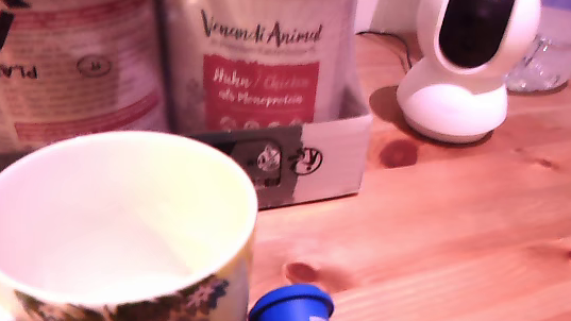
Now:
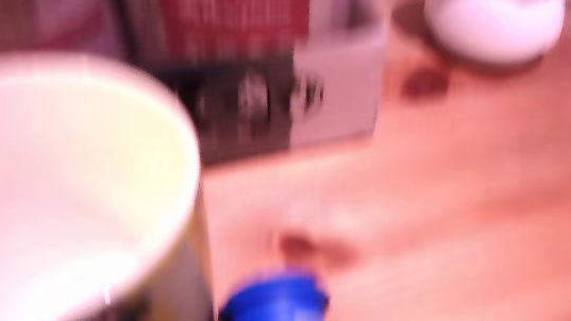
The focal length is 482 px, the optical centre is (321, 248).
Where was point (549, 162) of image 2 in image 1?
[498, 213]
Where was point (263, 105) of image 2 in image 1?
[276, 168]
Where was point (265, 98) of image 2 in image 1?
[278, 162]
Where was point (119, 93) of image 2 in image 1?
[192, 152]
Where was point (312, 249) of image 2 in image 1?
[314, 274]
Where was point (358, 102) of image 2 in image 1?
[349, 164]
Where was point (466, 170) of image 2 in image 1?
[433, 218]
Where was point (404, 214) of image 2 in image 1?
[386, 250]
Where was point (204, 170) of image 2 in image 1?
hidden
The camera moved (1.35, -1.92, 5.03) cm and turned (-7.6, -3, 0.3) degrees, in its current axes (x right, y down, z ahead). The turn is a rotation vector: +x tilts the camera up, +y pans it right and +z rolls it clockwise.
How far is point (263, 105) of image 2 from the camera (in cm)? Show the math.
Match in image 1: (276, 168)
Lens distortion: small
Corrected for the turn = (276, 168) rotated by (7.6, 3, -0.3) degrees = (300, 101)
Parallax in x = 300 - 263 = 37 px
Pixels from centre = 300 - 321 = -21 px
Depth = (focal length * move right - pixels from centre * move ahead) / parallax = (482 * 1.35 - (-21) * 5.03) / 37 = (650.7 - (-105.63)) / 37 = 756.33 / 37 = 20.4 cm
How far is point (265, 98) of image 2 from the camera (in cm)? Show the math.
Match in image 1: (278, 162)
Lens distortion: small
Corrected for the turn = (278, 162) rotated by (7.6, 3, -0.3) degrees = (302, 95)
Parallax in x = 302 - 265 = 37 px
Pixels from centre = 302 - 321 = -19 px
Depth = (focal length * move right - pixels from centre * move ahead) / parallax = (482 * 1.35 - (-19) * 5.03) / 37 = (650.7 - (-95.57)) / 37 = 746.27 / 37 = 20.2 cm
